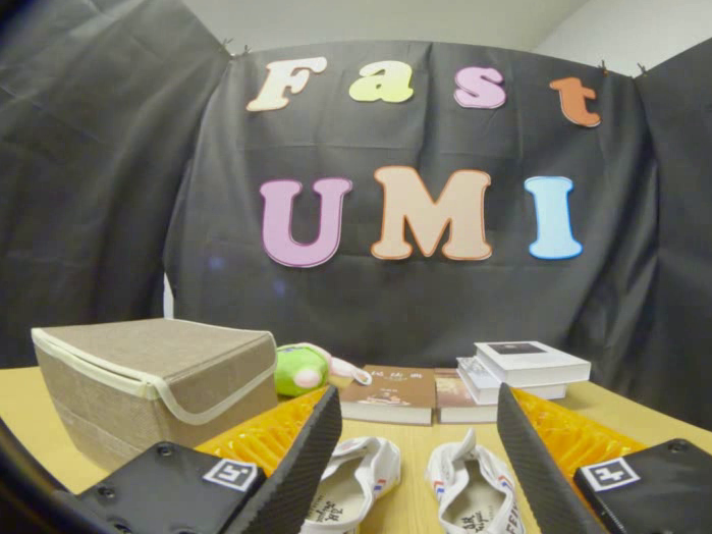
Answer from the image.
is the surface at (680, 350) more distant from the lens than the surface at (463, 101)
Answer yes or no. no
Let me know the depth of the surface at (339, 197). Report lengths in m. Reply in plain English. Roughly 1.091 metres.
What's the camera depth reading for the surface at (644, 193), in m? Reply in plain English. That's 0.854 metres.
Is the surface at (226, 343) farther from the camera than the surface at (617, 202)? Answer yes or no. no
